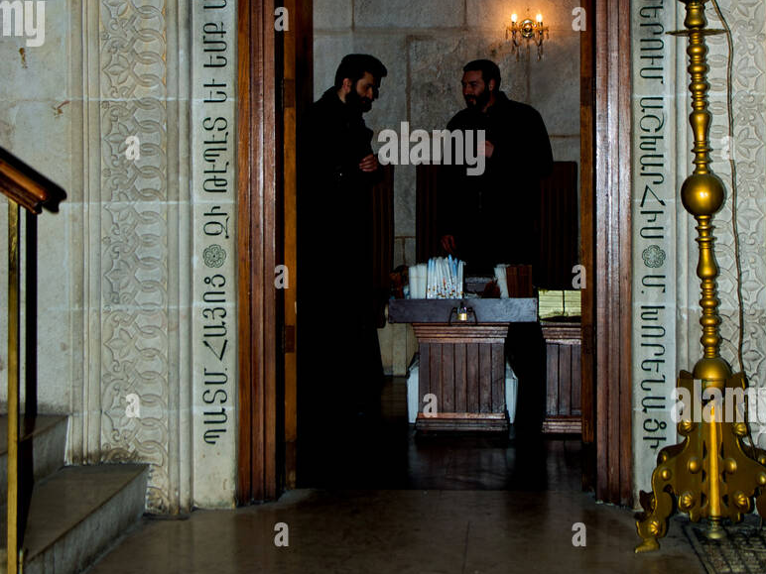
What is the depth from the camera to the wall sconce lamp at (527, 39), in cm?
839.8
